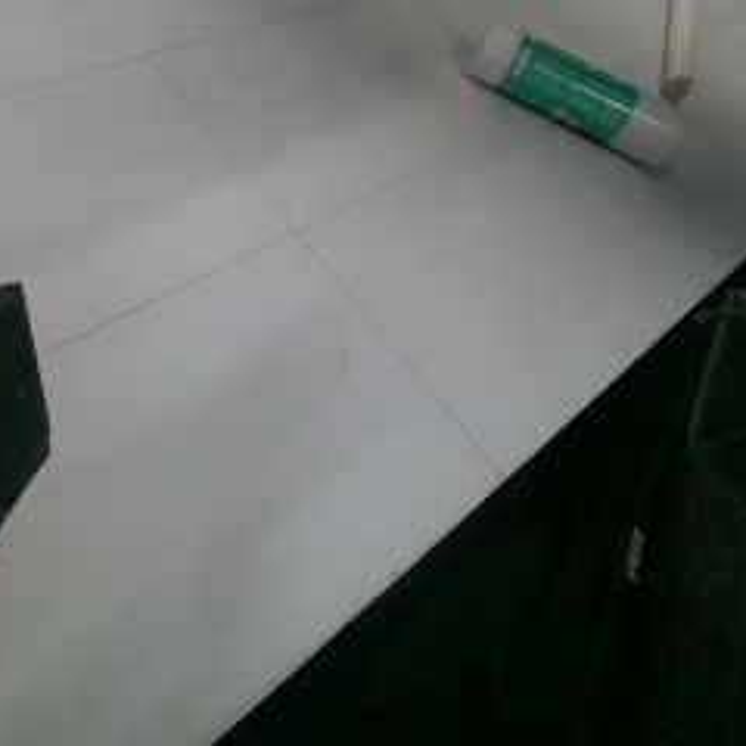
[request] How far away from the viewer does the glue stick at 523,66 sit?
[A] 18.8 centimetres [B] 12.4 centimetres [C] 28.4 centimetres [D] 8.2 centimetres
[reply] C
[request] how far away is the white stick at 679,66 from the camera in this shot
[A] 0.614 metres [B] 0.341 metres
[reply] B
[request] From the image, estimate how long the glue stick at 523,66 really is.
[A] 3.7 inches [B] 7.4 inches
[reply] A
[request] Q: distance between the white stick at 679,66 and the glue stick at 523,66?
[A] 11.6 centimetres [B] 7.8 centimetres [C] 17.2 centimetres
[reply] A
